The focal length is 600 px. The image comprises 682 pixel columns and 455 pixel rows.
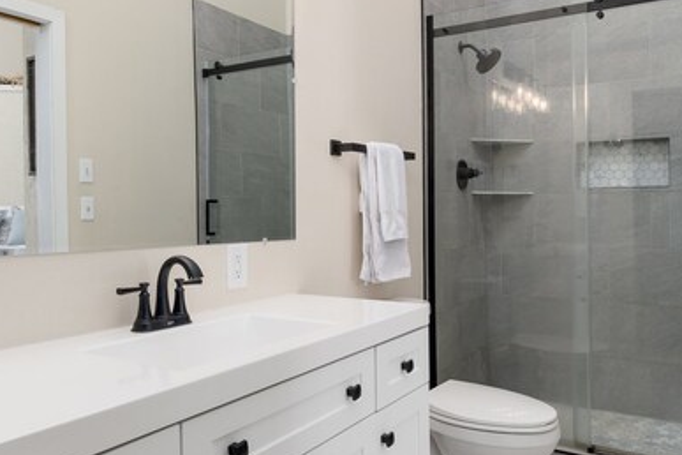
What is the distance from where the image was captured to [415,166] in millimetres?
2616

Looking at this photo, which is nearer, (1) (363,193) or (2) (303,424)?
(2) (303,424)

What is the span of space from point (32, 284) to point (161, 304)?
0.27 meters

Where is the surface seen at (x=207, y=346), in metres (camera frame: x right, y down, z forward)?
(-0.30, 0.26, 1.36)

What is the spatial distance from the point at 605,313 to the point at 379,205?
4.89ft

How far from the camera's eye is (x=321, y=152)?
1.98 meters

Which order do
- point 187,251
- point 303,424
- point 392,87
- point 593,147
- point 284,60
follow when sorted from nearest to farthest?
point 303,424 < point 187,251 < point 284,60 < point 392,87 < point 593,147

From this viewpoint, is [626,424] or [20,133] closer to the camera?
[20,133]

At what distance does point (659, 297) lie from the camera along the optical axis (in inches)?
115

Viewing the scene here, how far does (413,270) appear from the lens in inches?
101

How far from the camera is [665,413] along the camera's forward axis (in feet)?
9.53

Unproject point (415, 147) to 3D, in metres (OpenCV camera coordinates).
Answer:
(0.32, -0.35, 2.60)

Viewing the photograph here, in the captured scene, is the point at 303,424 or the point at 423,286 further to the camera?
the point at 423,286

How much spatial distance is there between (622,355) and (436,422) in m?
1.36

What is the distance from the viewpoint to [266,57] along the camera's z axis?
5.86 feet

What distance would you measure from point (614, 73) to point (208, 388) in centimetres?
274

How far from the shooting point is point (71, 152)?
1.27 metres

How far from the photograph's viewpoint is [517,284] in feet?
9.86

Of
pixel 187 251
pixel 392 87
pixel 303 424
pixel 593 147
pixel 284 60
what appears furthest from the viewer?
pixel 593 147

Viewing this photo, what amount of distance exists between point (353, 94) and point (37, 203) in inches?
48.2

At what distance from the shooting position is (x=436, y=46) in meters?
2.70

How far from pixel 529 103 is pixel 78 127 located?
222cm

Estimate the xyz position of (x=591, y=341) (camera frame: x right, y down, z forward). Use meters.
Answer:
(1.19, 0.54, 2.87)
